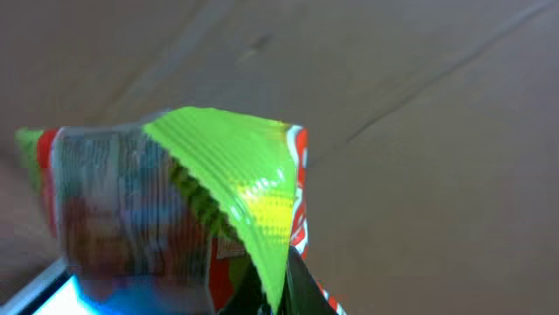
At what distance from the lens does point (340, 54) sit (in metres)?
0.197

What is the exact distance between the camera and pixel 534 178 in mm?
226

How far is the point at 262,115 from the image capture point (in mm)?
221

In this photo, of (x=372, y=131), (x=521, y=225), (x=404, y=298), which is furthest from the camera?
(x=404, y=298)

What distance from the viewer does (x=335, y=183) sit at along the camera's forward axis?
241 mm

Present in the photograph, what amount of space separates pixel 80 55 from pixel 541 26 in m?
0.320

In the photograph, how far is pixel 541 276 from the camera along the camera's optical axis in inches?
10.51

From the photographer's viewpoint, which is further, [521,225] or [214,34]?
[521,225]

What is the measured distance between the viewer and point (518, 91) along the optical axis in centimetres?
19.9

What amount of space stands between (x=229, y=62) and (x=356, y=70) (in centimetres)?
9.2

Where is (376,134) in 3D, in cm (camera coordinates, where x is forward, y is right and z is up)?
(22.0, 7.8, 1.7)

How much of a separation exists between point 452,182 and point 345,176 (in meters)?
0.089

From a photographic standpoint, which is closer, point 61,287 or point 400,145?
point 61,287

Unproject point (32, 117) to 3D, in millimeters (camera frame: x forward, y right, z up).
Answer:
(237, -207, 32)

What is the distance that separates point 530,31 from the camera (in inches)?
7.20

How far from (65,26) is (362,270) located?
0.327 m

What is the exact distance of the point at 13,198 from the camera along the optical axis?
0.763ft
